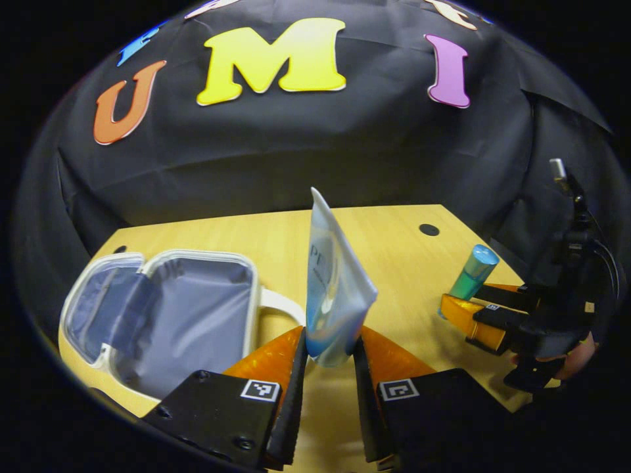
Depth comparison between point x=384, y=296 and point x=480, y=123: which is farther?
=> point x=480, y=123
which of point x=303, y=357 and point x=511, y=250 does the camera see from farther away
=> point x=511, y=250
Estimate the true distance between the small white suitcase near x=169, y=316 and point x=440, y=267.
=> about 49.9 cm
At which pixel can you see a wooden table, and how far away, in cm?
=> x=389, y=243, 42.3 cm
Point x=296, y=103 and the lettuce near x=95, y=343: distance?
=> I can't find the lettuce in this picture.
